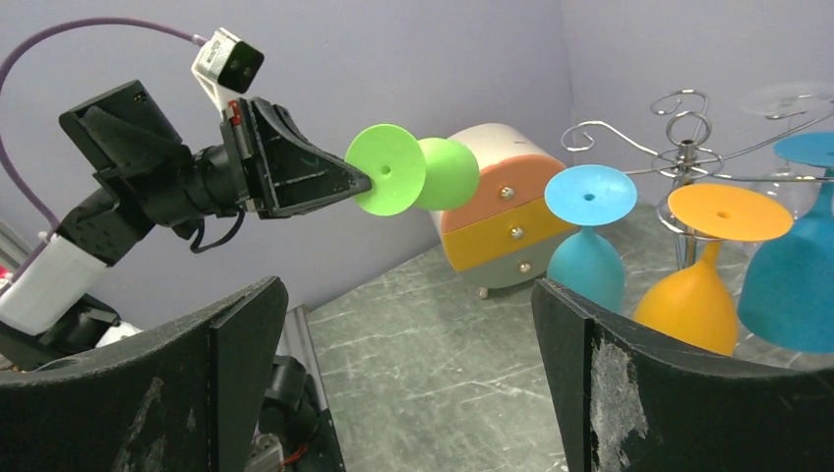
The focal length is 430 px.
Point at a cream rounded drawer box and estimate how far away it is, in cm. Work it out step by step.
Position in the image: (502, 233)
Edge pixels: (474, 127), (530, 278)
Size in the image = sqrt((530 - 474)^2 + (278 - 127)^2) = 161 px
True size: about 27.7 cm
Depth = focal length * true size / size in the image = 430 * 27.7 / 161 = 74.0 cm
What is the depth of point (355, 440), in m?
0.63
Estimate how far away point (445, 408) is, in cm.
62.3
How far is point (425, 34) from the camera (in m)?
0.75
